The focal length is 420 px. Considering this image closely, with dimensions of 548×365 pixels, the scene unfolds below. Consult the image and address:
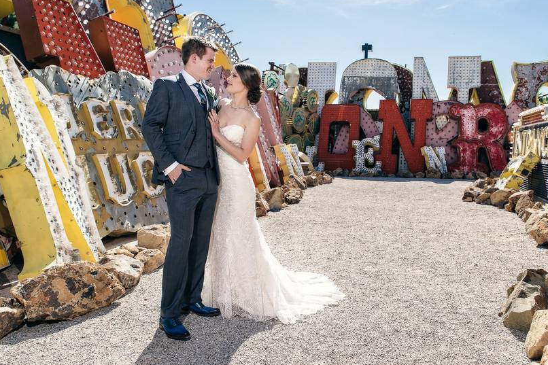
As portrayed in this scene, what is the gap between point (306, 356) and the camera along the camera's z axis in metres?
2.38

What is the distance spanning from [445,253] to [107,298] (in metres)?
3.37

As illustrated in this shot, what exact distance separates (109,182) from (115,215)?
38 centimetres

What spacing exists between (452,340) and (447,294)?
0.84 metres

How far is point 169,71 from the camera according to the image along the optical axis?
749cm

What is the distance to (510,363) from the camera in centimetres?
224

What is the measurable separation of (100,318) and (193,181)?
1.24m

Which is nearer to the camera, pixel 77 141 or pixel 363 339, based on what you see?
pixel 363 339

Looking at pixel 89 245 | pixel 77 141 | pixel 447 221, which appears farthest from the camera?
pixel 447 221

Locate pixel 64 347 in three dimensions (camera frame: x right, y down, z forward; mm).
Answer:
(-1236, 976, 2538)

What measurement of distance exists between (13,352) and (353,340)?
1.98 metres

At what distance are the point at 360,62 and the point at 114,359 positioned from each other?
1409 centimetres

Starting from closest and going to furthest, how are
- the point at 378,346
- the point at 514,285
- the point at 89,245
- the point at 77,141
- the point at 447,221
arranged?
the point at 378,346
the point at 514,285
the point at 89,245
the point at 77,141
the point at 447,221

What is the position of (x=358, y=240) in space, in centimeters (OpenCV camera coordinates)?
(104, 72, 515)

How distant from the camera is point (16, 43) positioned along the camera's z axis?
19.9ft

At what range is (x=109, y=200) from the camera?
4925 millimetres

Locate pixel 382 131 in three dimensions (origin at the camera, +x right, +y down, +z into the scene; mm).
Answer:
(3677, -1726, 14214)

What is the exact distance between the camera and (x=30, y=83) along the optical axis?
4.20m

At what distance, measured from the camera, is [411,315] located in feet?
9.54

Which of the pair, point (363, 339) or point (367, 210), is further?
point (367, 210)

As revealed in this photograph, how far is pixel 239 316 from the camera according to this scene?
297cm

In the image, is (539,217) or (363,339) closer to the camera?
(363,339)

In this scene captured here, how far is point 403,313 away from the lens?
9.71 feet
